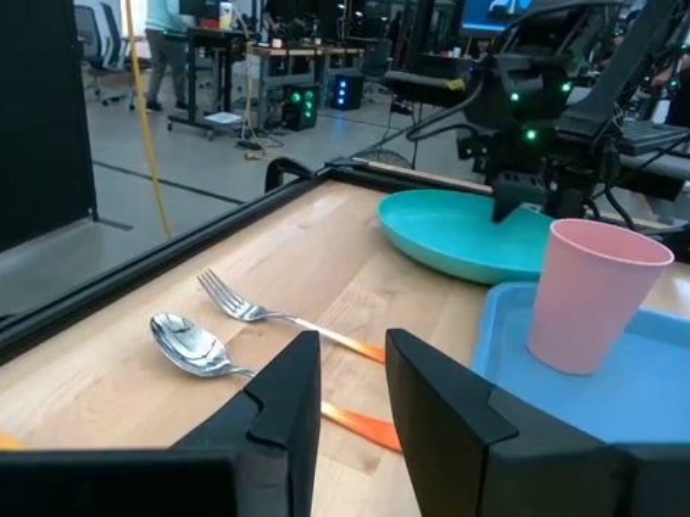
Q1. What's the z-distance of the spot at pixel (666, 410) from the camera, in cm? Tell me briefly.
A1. In this image, the depth of the spot at pixel (666, 410) is roughly 36.9cm.

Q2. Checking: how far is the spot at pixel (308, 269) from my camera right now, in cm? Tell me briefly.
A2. The spot at pixel (308, 269) sits 49.5cm from the camera.

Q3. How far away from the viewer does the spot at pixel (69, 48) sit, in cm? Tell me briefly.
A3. The spot at pixel (69, 48) appears at a camera distance of 209.6cm.

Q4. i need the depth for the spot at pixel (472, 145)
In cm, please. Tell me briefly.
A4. Along the camera's viewing axis, the spot at pixel (472, 145) is 60.1cm out.

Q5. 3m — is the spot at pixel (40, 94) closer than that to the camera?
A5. Yep.

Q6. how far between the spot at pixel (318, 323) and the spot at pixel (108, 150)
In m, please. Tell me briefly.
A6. The distance from the spot at pixel (318, 323) to the spot at pixel (108, 150) is 4.007m.

